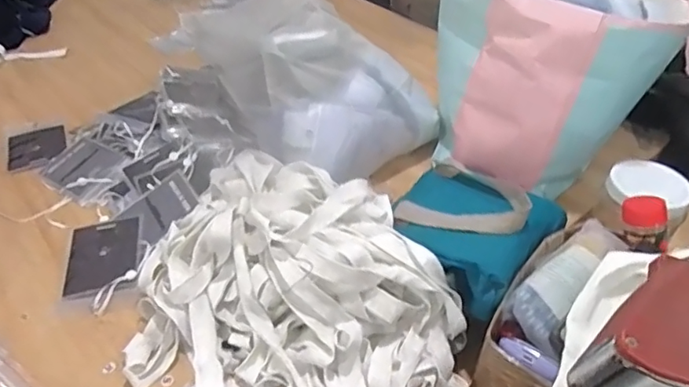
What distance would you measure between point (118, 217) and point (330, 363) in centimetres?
35.6

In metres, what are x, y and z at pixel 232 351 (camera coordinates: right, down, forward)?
(-0.109, 0.154, 0.529)

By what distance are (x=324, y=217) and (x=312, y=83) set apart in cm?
24.0

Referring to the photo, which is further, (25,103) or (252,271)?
(25,103)

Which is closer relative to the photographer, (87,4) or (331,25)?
(331,25)

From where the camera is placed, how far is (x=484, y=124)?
2.216 ft

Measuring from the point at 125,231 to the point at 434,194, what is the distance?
37.4 centimetres

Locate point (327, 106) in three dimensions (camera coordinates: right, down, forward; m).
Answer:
(-0.022, -0.111, 0.679)

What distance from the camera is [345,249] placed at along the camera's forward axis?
0.50m

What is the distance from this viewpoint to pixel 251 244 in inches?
21.17

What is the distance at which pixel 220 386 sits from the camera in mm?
502

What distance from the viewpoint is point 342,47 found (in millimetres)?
723

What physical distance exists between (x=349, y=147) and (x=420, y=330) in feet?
0.85

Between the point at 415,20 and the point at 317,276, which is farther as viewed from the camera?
the point at 415,20

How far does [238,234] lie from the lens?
53.7 cm

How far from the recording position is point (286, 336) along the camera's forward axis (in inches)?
20.39

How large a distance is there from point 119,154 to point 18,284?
0.728 ft

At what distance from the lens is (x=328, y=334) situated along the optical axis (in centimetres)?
49.9

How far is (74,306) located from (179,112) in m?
0.30

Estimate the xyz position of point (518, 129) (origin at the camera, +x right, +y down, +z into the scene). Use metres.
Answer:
(0.216, -0.080, 0.657)

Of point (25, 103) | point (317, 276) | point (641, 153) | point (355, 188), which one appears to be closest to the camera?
point (317, 276)

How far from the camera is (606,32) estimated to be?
57.6 cm

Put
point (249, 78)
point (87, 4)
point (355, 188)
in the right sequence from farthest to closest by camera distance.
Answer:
point (87, 4), point (249, 78), point (355, 188)
